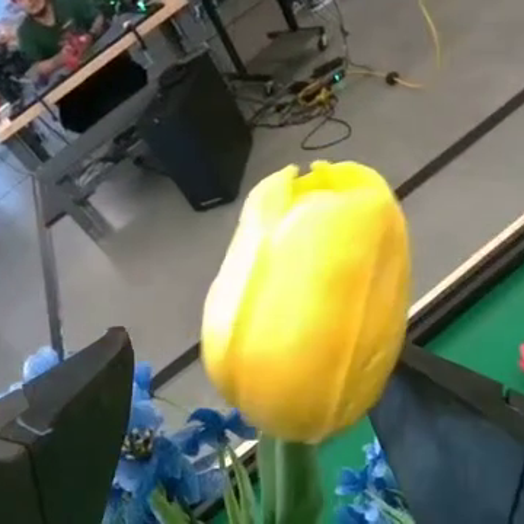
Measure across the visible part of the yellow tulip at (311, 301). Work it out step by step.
Physical span ~ 4.7 cm
Endpoints: (260, 428), (367, 166)
Span in the image = sqrt((367 - 260)**2 + (428 - 166)**2) = 283 px
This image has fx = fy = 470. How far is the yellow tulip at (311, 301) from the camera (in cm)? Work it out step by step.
Distance = focal length * physical span / span in the image = 470 * 4.7 / 283 = 7.8 cm
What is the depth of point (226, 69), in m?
3.249
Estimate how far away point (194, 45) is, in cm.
256.9
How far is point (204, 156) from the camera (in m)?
2.194
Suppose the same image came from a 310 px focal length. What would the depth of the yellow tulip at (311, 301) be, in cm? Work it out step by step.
Distance = focal length * physical span / span in the image = 310 * 4.7 / 283 = 5.1 cm
